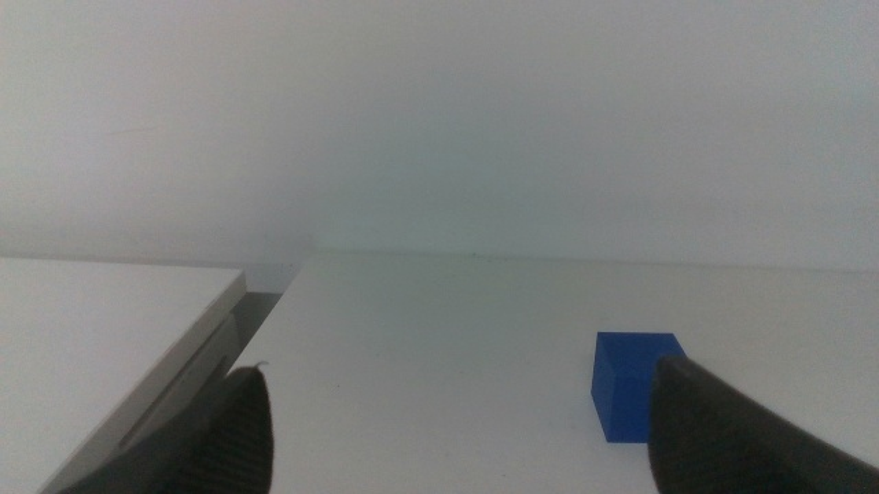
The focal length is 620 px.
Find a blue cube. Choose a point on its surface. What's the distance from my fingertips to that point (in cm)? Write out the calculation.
Where the fingertips would meet: at (460, 409), depth ≈ 11.9 cm
Blue cube: at (629, 351), depth ≈ 40.2 cm
Ahead = object depth − fingertip depth = 40.2 − 11.9 = 28.3 cm
Right of the fingertips ≈ 11.9 cm
Down from the fingertips ≈ 3.6 cm
Total distance = √(ahead² + right² + down²) = √(28.3² + 11.9² + 3.6²) = 30.9 cm
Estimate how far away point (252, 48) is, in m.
0.587
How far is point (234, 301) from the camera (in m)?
0.599
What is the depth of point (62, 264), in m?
0.630
